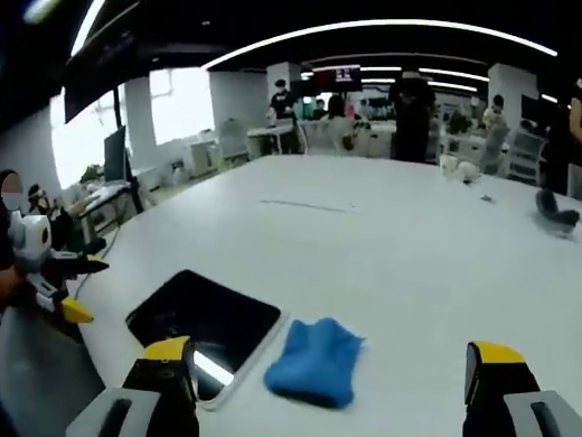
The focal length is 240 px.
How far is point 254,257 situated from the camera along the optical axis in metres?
0.42

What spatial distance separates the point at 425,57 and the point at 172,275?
6.45 m

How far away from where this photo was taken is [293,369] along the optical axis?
0.601ft

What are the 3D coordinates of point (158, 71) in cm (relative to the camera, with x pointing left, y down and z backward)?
(312.6, -337.6, -398.6)

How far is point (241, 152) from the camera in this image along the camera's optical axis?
3.95 metres

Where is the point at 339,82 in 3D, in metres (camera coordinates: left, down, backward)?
(-0.568, -1.776, -2.651)

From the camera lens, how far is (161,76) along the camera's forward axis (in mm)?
4106

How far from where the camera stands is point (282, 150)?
12.885 ft

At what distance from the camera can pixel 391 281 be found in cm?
31.5

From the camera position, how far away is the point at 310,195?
26.53 inches

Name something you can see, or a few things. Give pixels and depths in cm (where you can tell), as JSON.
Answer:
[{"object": "table", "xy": [419, 244], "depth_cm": 38.8}, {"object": "cloth", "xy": [315, 361], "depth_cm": 18.7}, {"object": "mirror", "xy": [204, 318]}]

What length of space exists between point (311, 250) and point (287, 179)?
481 mm

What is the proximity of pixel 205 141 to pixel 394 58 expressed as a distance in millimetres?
4836

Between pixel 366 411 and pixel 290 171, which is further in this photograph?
pixel 290 171

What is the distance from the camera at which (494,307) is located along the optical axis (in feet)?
0.72

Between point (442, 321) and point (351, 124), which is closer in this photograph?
point (442, 321)

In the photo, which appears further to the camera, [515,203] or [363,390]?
[515,203]

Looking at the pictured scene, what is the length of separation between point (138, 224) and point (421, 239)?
805mm
